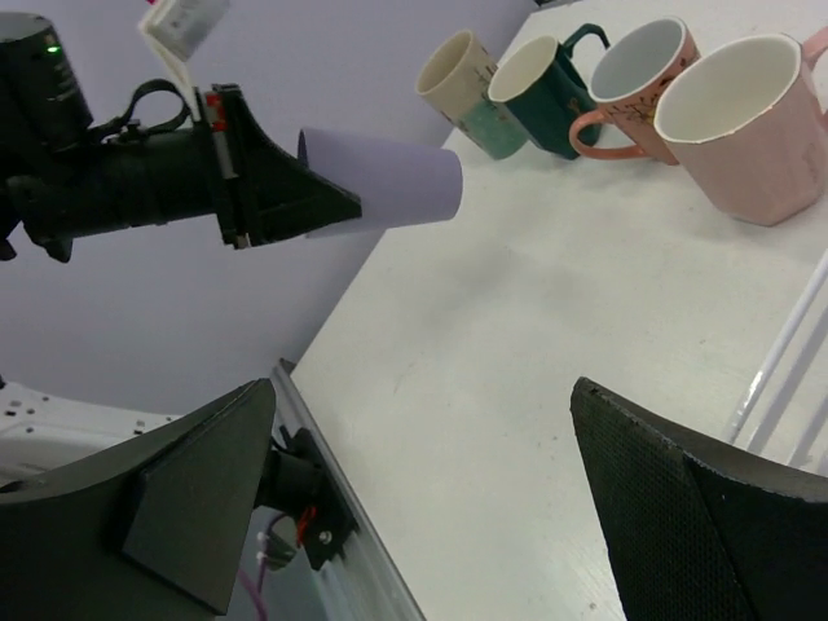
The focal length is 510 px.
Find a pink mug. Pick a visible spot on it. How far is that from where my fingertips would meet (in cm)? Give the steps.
Where the fingertips would meet: pixel (419, 379), depth ≈ 14.9 cm
Pink mug: pixel (754, 141), depth ≈ 29.7 cm
Ahead = object depth - fingertip depth = 29.7 - 14.9 = 14.8 cm
Right of the fingertips ≈ 19.7 cm
Down from the fingertips ≈ -12.2 cm
Total distance = sqrt(ahead^2 + right^2 + down^2) = sqrt(14.8^2 + 19.7^2 + (-12.2)^2) = 27.5 cm
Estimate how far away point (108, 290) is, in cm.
70.0
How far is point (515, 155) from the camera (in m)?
0.649
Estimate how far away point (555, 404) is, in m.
0.432
